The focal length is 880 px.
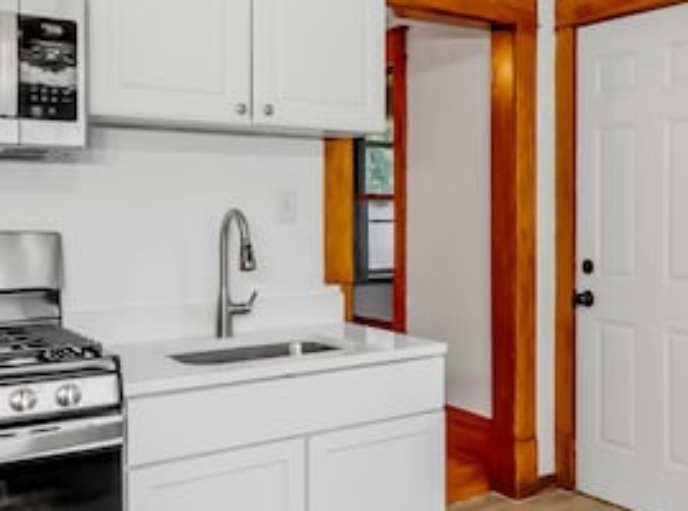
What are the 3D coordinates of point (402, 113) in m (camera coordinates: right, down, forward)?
(0.32, -0.75, 4.63)

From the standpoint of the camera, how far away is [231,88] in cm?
256

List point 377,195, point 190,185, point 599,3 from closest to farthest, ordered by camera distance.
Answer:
1. point 190,185
2. point 599,3
3. point 377,195

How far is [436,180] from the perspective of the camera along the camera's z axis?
4370mm

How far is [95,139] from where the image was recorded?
2714mm

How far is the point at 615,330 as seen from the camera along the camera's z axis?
3.53 meters

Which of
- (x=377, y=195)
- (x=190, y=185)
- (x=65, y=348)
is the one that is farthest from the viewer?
(x=377, y=195)

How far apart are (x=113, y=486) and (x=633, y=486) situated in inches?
88.6

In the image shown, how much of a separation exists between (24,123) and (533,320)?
225 cm

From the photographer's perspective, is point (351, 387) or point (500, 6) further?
point (500, 6)

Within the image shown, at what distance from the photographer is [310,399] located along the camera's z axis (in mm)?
2404

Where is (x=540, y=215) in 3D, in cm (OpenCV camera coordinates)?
(85, -17, 370)

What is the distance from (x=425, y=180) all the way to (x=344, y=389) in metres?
2.17

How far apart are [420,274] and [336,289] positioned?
1448mm

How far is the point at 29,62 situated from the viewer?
223 centimetres

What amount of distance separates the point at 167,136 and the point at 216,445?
1051 millimetres

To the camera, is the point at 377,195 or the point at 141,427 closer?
the point at 141,427

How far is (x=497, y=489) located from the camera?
379 centimetres

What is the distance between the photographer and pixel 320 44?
8.87ft

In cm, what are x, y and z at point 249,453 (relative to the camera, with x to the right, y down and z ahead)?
(-24, 52, 231)

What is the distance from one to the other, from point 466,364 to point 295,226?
150 centimetres

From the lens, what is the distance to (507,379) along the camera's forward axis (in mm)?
3701

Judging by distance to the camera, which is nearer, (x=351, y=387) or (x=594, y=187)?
(x=351, y=387)
